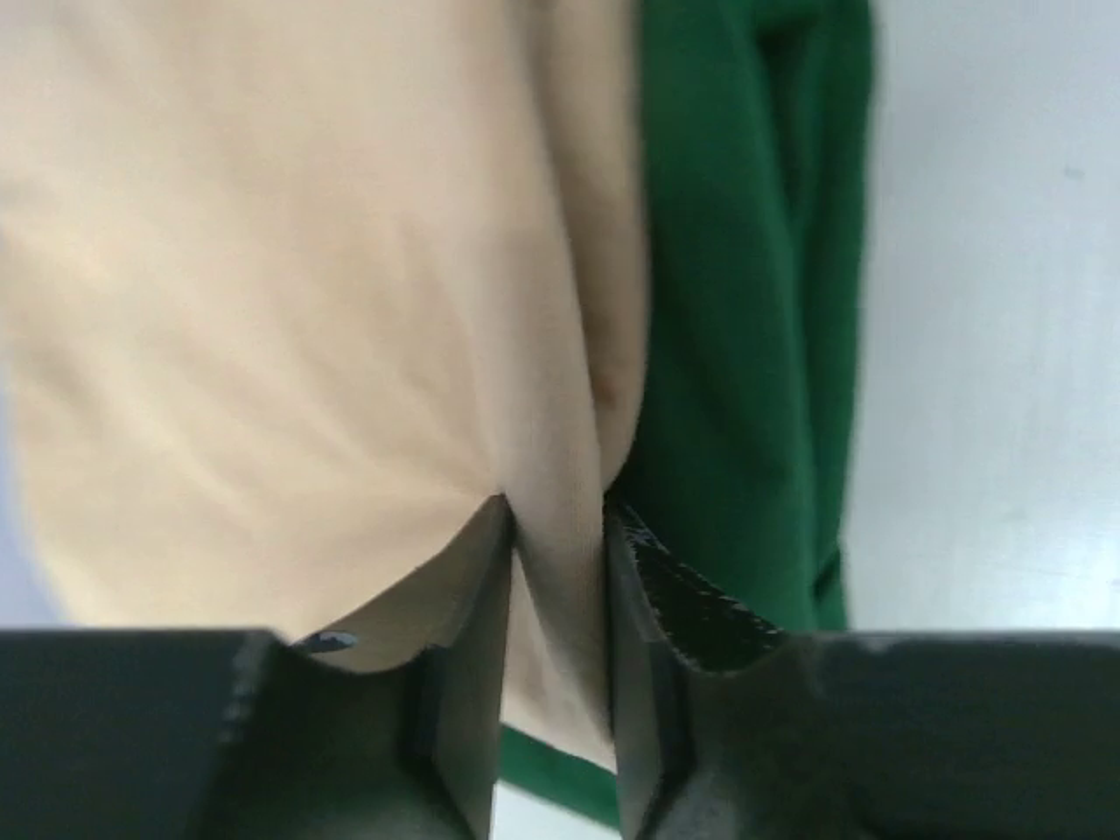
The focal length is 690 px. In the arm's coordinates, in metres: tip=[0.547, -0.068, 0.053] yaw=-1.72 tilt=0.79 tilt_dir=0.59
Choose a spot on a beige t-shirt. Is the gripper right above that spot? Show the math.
Beige t-shirt: pixel (324, 252)
Spot straight below the gripper: (551, 509)
Error right in the image ≈ -0.060 m
Error up in the image ≈ 0.052 m
Image right, in the arm's axes = (cos(yaw), sin(yaw)) = (cos(-1.72), sin(-1.72)) = (-0.149, -0.989)
Image up, in the arm's axes = (-sin(yaw), cos(yaw)) = (0.989, -0.149)
Move = error right × image right + error up × image up = -0.060 × (-0.149, -0.989) + 0.052 × (0.989, -0.149) = (0.060, 0.052) m
Target = tip + move = (0.547, -0.068) + (0.060, 0.052) = (0.607, -0.016) m
Distance to move = √(0.060² + 0.052²) = 0.079 m
Lined up (within 0.02 m)? 0.079 ≥ 0.02, so no
